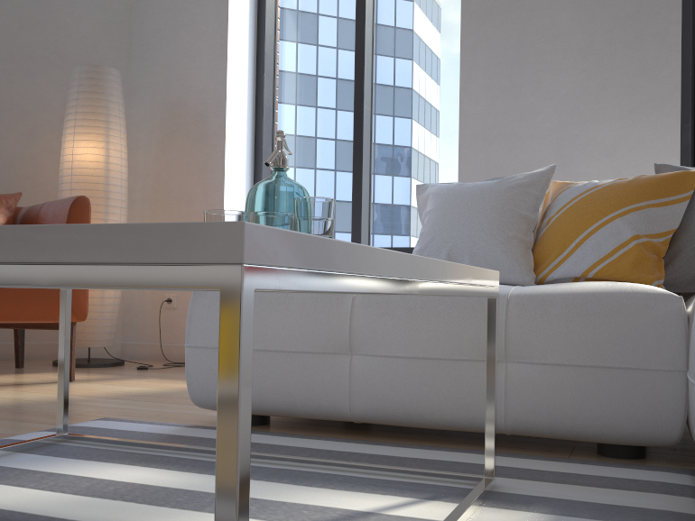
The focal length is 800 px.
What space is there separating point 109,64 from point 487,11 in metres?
2.16

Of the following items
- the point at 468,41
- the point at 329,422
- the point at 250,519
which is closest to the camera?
the point at 250,519

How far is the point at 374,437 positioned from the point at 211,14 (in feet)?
10.0

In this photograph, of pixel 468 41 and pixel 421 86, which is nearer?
pixel 468 41

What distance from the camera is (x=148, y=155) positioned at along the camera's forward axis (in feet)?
15.0

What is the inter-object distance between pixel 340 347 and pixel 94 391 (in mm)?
1354

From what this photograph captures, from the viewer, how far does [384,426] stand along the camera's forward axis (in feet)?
7.80

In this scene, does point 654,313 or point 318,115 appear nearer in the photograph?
point 654,313

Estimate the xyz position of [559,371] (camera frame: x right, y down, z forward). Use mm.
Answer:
(510, 269, 1930)

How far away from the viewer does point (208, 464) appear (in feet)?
5.72

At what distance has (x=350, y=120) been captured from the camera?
4.65m

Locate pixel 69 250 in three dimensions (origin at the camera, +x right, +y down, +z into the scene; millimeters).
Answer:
(-233, -9, 667)

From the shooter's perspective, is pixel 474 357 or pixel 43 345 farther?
pixel 43 345

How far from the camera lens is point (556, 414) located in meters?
1.94

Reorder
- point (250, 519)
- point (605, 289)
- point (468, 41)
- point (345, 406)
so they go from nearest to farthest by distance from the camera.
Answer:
1. point (250, 519)
2. point (605, 289)
3. point (345, 406)
4. point (468, 41)

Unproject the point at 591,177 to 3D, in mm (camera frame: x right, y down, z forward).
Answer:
(1124, -384, 3707)

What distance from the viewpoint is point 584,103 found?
3.74m

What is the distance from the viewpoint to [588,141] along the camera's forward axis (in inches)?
146

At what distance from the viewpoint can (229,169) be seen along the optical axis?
14.6 ft

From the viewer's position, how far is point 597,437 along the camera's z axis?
1.92 m

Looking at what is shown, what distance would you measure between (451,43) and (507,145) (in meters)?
0.91

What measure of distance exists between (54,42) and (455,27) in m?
2.24

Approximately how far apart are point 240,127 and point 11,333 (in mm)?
1698
